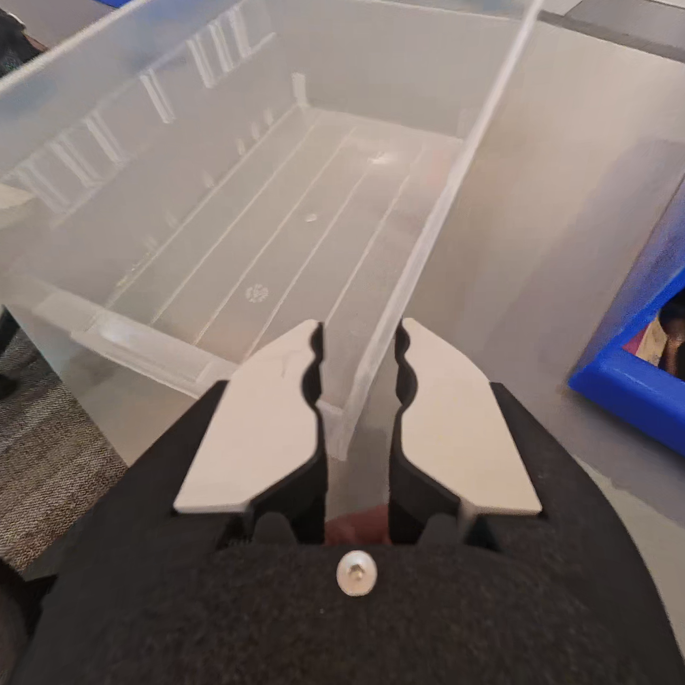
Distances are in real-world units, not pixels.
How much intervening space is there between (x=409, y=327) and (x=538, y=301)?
13.6 centimetres

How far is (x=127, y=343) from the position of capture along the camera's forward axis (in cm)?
15.5

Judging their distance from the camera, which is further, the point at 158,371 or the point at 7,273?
the point at 7,273

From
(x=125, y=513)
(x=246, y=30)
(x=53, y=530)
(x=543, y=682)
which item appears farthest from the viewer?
(x=53, y=530)

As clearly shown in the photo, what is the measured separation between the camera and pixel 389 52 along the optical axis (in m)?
0.250

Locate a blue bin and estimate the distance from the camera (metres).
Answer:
(666, 379), 0.124 metres

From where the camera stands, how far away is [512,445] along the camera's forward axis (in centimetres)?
7.2

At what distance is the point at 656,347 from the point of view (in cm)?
16.5

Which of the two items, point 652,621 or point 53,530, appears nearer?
point 652,621

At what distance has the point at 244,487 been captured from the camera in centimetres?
6.6

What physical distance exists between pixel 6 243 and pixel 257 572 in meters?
0.220

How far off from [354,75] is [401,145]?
0.067 meters

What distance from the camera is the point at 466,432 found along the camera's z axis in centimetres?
7.5

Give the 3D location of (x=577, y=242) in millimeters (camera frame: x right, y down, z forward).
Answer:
(167, -71, 221)

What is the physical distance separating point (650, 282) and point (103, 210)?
291mm

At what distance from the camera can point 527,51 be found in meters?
0.338

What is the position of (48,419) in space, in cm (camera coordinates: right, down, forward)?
(-79.8, 21.3, 94.4)

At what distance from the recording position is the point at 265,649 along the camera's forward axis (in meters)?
0.042
